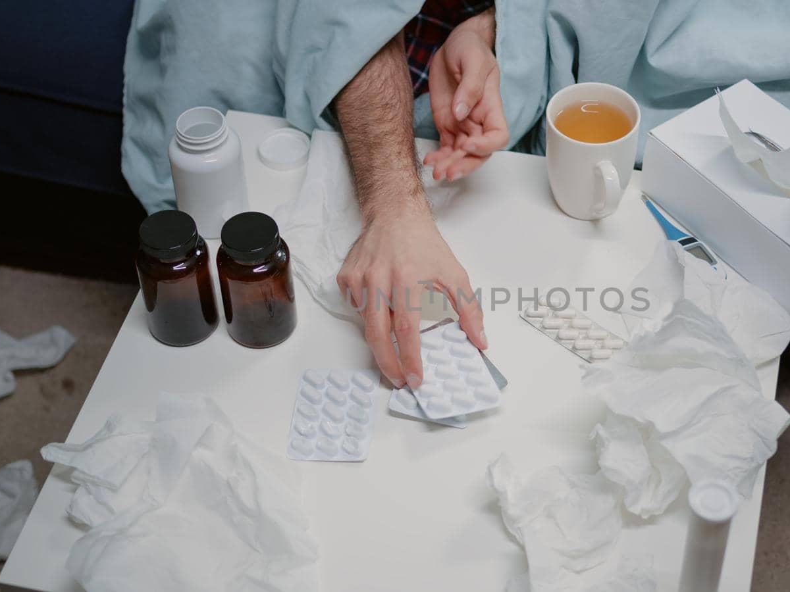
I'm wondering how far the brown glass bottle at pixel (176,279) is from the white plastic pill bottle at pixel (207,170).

Approx. 10.2 cm

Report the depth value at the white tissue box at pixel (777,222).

Approx. 112.4 cm

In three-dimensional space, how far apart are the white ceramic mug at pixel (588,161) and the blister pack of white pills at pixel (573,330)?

Approx. 12.6 cm

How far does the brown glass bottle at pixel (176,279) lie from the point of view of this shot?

Approx. 107.5 cm

